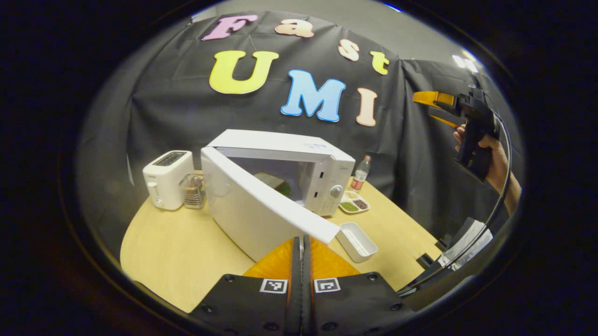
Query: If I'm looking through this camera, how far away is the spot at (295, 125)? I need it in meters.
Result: It's 0.781 meters away.
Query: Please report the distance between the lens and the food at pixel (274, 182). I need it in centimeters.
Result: It's about 58.9 centimeters away.
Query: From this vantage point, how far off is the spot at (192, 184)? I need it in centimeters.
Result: Depth: 43.3 centimeters.
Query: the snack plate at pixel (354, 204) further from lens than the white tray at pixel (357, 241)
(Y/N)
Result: Y
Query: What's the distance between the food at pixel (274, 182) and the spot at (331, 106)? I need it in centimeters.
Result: Around 60.7 centimeters, point to point.
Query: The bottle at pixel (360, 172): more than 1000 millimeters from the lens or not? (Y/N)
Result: N
